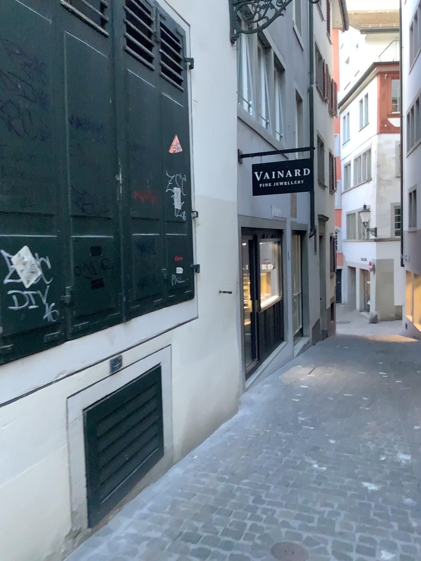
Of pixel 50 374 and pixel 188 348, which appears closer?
pixel 50 374

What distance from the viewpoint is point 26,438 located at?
1.94 meters

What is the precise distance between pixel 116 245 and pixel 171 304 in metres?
0.84

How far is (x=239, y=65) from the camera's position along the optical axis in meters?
4.63

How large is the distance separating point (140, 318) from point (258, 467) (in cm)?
145

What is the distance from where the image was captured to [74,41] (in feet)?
7.19

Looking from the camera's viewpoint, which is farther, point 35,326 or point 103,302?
point 103,302

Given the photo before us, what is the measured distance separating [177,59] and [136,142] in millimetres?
1012

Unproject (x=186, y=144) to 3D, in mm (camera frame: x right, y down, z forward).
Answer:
(-177, -992, 3574)

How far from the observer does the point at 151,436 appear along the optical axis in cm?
306

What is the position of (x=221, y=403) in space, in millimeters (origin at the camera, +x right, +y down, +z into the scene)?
(112, 1210, 4387)

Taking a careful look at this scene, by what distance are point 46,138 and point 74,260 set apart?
1.88 feet

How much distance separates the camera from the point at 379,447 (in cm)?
392

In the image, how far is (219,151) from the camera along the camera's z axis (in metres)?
4.19

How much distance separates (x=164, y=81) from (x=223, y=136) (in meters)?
1.18

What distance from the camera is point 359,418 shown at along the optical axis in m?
4.67

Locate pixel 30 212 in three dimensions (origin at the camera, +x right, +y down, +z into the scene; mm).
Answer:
(-742, -256, 1938)

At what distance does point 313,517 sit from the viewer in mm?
2686

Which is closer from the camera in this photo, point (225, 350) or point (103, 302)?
point (103, 302)

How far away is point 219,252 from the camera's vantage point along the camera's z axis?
4.19 meters

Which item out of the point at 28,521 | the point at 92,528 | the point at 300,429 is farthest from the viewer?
the point at 300,429

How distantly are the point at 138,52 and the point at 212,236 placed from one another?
167 centimetres

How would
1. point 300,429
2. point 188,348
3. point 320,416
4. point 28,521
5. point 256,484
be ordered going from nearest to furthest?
point 28,521, point 256,484, point 188,348, point 300,429, point 320,416
